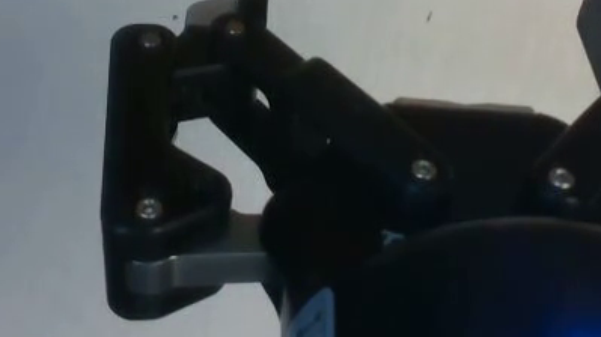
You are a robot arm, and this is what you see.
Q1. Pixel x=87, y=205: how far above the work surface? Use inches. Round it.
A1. 0 inches

